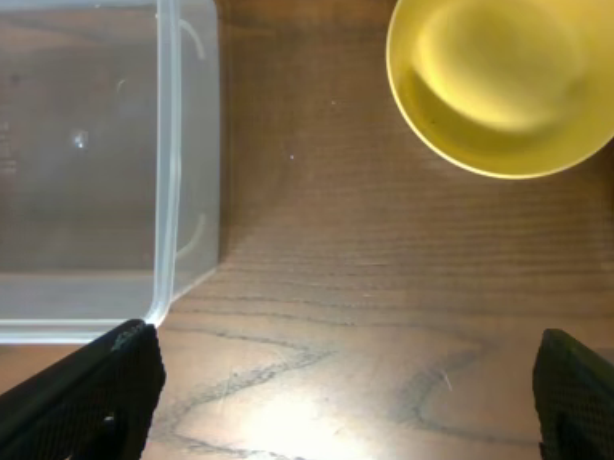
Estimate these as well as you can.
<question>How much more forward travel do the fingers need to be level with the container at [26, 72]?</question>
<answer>235 millimeters</answer>
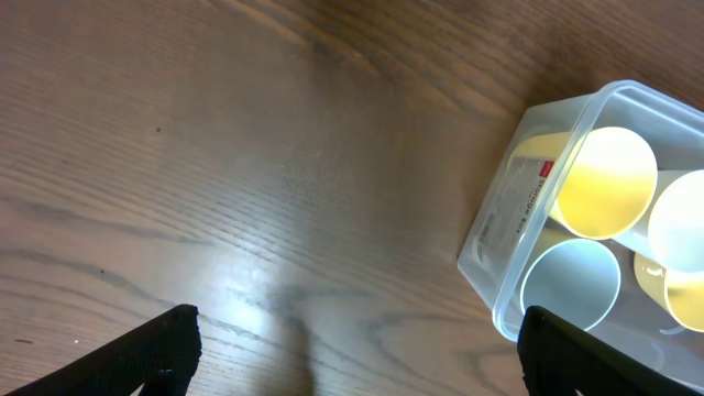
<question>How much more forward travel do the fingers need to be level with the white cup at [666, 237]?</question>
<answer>145 millimeters</answer>
